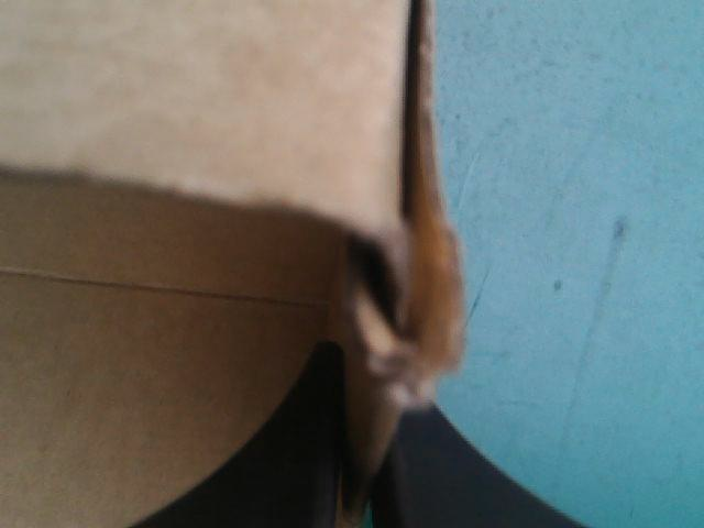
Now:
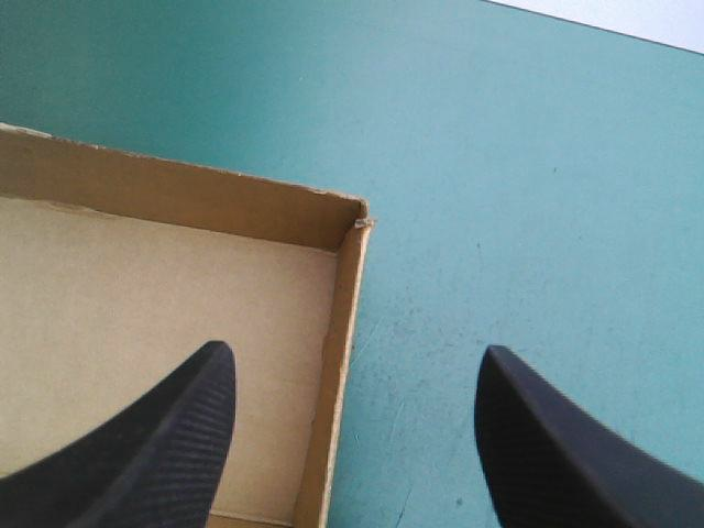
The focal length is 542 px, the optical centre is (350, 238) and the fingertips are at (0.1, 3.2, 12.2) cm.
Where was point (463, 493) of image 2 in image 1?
[565, 275]
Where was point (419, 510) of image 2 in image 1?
[502, 296]
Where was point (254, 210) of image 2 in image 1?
out of view
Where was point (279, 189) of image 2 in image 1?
out of view
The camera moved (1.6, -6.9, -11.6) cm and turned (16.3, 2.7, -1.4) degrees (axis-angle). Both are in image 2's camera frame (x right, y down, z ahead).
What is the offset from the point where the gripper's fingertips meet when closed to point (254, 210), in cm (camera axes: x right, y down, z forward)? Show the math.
Match in image 1: out of view, so can't triangulate
Depth by eye ≈ 33.5 cm
Right of the camera = (x - centre x) × depth / focal length = (254 - 350) × 33.5 / 542 = -5.9 cm
Down from the camera = (y - centre y) × depth / focal length = (210 - 238) × 33.5 / 542 = -1.7 cm
From the fingertips = (right, down, depth) - fingertips = (-5.9, -1.7, 33.5) - (0.1, 3.2, 12.2) = (-6.0, -4.9, 21.3) cm
Would the fingertips close on that exact spot? no
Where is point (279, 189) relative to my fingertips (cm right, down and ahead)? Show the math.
Match in image 1: out of view, so can't triangulate
Depth by eye ≈ 30.1 cm
Right of the camera = (x - centre x) × depth / focal length = (279 - 350) × 30.1 / 542 = -3.9 cm
Down from the camera = (y - centre y) × depth / focal length = (189 - 238) × 30.1 / 542 = -2.7 cm
From the fingertips = (right, down, depth) - fingertips = (-3.9, -2.7, 30.1) - (0.1, 3.2, 12.2) = (-4.0, -5.9, 17.9) cm
Would the fingertips close on that exact spot? no
